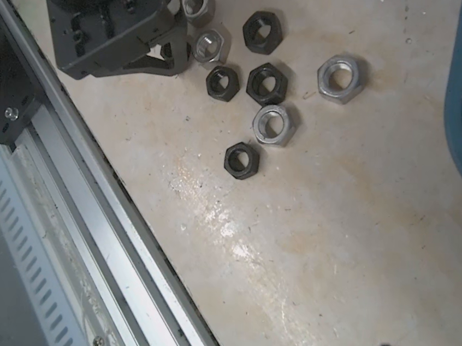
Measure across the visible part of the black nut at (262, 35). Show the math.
Physical size ≈ 2.7 cm
Edges: (262, 11), (262, 53)
Apparent size = 53 - 11 = 42 px
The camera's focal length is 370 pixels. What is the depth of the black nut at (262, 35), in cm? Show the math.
Depth = focal length · physical size / apparent size = 370 · 2.7 / 42 = 23.8 cm
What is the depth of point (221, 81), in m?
0.266
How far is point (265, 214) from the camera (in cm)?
24.0
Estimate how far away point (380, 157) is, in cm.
21.0
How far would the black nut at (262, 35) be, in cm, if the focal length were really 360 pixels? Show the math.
Depth = focal length · physical size / apparent size = 360 · 2.7 / 42 = 23.1 cm
